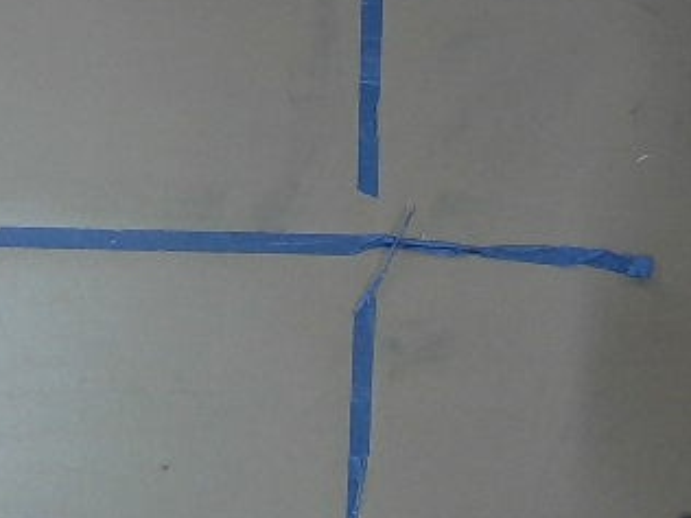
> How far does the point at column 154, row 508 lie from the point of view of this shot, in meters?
The point at column 154, row 508 sits about 0.493 meters away.
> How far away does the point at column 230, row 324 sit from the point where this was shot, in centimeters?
About 48.4 centimeters from the camera.
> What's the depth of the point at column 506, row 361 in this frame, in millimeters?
I'd estimate 494 millimeters.
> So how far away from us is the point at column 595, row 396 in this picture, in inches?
19.6 inches from the camera.
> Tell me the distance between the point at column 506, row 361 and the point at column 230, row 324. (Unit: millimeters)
The distance is about 132 millimeters.
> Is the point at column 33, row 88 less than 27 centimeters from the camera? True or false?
False
